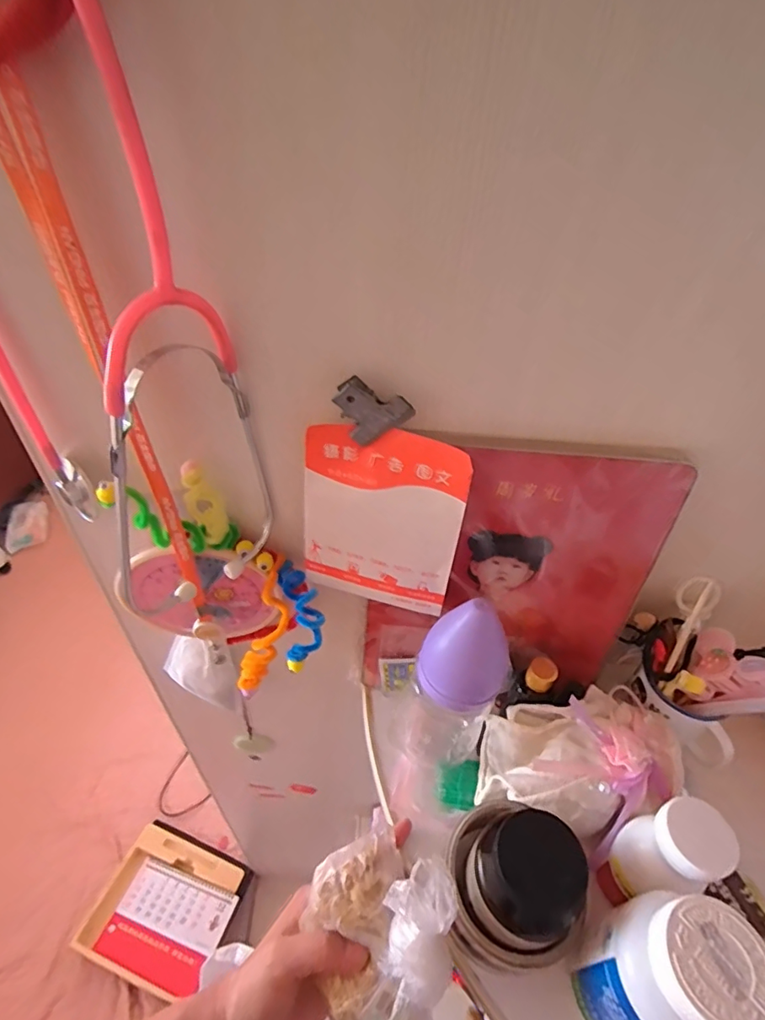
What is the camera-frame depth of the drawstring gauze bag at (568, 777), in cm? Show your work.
Edge pixels: (477, 777), (684, 777)
Real size across the line of sight ≈ 15.0 cm
Size in the image = 684 − 477 = 207 px
Focal length ≈ 510 px
Depth = focal length × real size ÷ size in the image = 510 × 15.0 ÷ 207 = 37.0 cm
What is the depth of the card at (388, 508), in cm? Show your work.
Edge pixels: (393, 429), (393, 606)
Real size across the line of sight ≈ 11.7 cm
Size in the image = 606 − 429 = 177 px
Depth = focal length × real size ÷ size in the image = 510 × 11.7 ÷ 177 = 33.7 cm
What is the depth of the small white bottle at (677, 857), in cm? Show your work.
Edge pixels: (600, 889), (728, 823)
Real size across the line of sight ≈ 8.8 cm
Size in the image = √((728 − 600)² + (889 − 823)²) = 144 px
Depth = focal length × real size ÷ size in the image = 510 × 8.8 ÷ 144 = 31.2 cm
